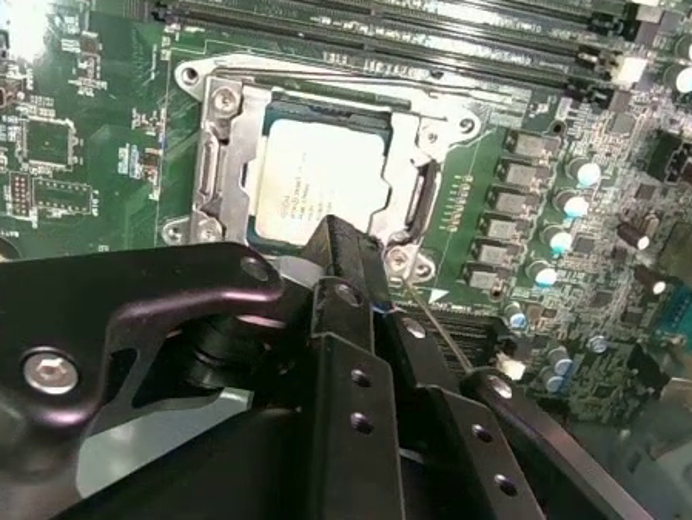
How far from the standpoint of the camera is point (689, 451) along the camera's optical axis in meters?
0.23

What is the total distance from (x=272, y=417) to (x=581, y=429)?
23.5 cm

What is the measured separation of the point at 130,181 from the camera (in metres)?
0.21

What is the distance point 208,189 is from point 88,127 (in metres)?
0.05

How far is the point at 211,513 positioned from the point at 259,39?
6.50 inches

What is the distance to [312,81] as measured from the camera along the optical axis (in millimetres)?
204

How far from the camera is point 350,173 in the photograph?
21.3 cm

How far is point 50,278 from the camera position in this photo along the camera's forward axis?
0.08 metres

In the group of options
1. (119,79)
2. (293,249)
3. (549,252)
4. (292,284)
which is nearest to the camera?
(292,284)

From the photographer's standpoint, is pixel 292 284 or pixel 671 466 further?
pixel 671 466

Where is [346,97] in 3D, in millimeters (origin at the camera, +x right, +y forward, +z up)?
(0, 207, 54)

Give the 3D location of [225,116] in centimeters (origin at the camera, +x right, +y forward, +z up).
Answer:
(-4.0, 20.2, 4.8)

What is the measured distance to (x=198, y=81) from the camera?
20.2 cm

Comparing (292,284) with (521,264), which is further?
(521,264)

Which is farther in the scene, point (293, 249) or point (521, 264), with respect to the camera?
point (521, 264)

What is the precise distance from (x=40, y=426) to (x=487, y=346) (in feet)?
0.69

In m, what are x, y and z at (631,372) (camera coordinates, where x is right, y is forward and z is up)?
(0.125, 0.274, -0.050)

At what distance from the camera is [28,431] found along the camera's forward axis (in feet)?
0.20

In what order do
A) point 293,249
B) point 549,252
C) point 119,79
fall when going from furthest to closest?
point 549,252 → point 293,249 → point 119,79

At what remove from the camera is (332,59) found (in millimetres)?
202

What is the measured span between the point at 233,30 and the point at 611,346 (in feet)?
0.65

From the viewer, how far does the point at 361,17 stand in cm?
19.7

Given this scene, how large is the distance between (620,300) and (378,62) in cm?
14.1
